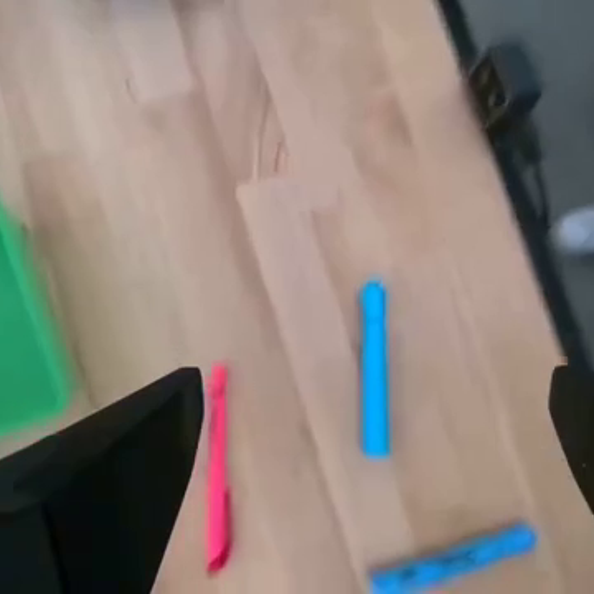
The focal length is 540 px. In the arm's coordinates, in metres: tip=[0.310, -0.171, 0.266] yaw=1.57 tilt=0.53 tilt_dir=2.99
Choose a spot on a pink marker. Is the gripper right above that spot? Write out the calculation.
Pink marker: at (218, 512)
Going straight down, the gripper lands at: (318, 396)
Error right in the image ≈ -0.067 m
Error up in the image ≈ -0.077 m
Image right, in the arm's axes = (cos(yaw), sin(yaw)) = (cos(1.57), sin(1.57)) = (0.001, 1.000)
Image up, in the arm's axes = (-sin(yaw), cos(yaw)) = (-1.000, 0.001)
Move = error right × image right + error up × image up = -0.067 × (0.001, 1.000) + (-0.077) × (-1.000, 0.001) = (0.077, -0.067) m
Goal = tip + move = (0.310, -0.171) + (0.077, -0.067) = (0.387, -0.238) m
Length of the move = √(0.077² + (-0.067)²) = 0.102 m
Lined up (within 0.02 m)? 0.102 ≥ 0.02, so no
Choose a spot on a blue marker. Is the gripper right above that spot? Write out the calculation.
Blue marker: at (372, 296)
Going straight down, the gripper lands at: (318, 396)
Error right in the image ≈ 0.038 m
Error up in the image ≈ 0.070 m
Image right, in the arm's axes = (cos(yaw), sin(yaw)) = (cos(1.57), sin(1.57)) = (0.001, 1.000)
Image up, in the arm's axes = (-sin(yaw), cos(yaw)) = (-1.000, 0.001)
Move = error right × image right + error up × image up = 0.038 × (0.001, 1.000) + 0.070 × (-1.000, 0.001) = (-0.070, 0.038) m
Goal = tip + move = (0.310, -0.171) + (-0.070, 0.038) = (0.240, -0.133) m
Length of the move = √((-0.070)² + 0.038²) = 0.080 m
Lined up (within 0.02 m)? 0.080 ≥ 0.02, so no
